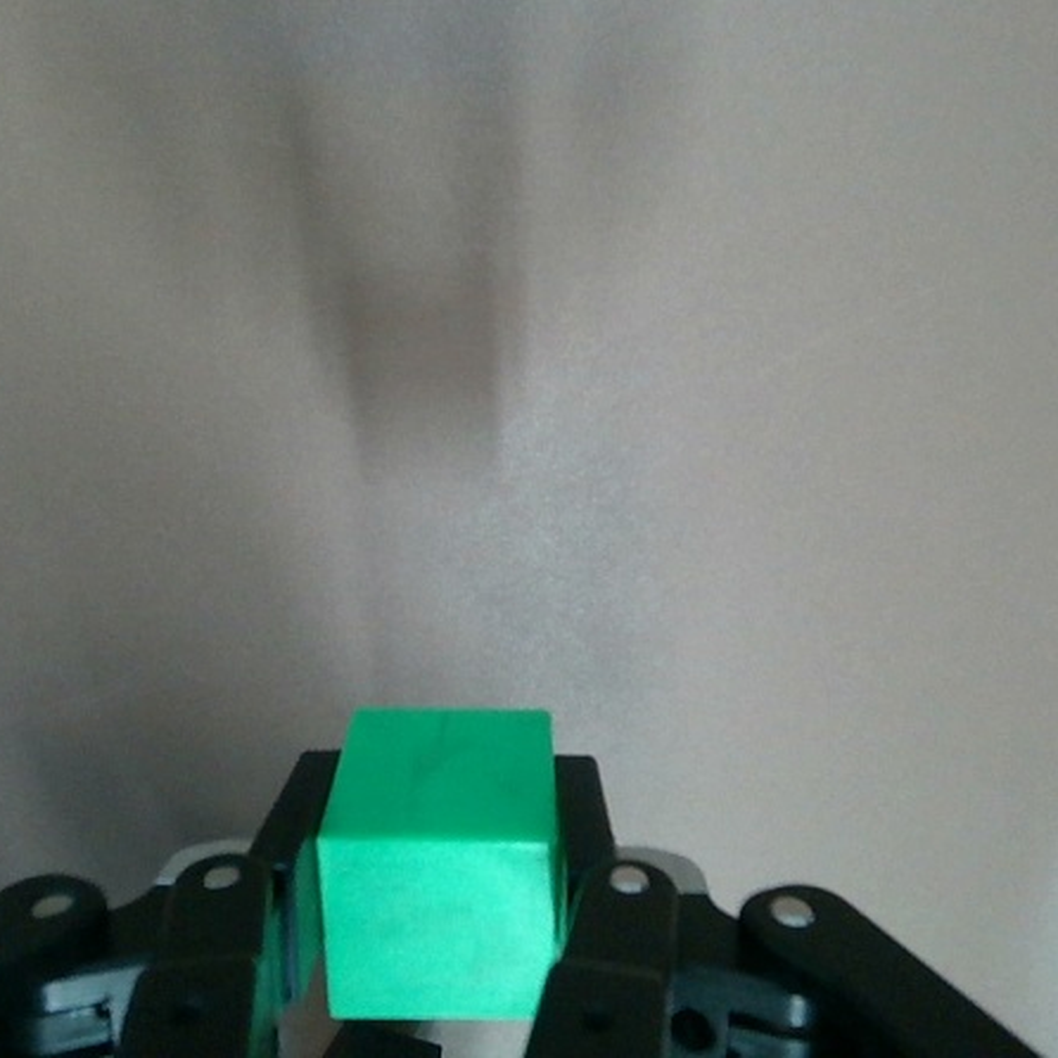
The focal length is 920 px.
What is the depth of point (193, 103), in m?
0.209
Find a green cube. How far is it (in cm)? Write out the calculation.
Pixel: (437, 833)
Edge pixels: (321, 864), (561, 864)
Apparent span = 561 − 321 = 240 px
Actual span ≈ 3.3 cm
Depth = focal length × actual span / apparent span = 920 × 3.3 / 240 = 12.7 cm
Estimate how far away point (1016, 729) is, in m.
0.284
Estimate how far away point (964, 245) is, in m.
0.223
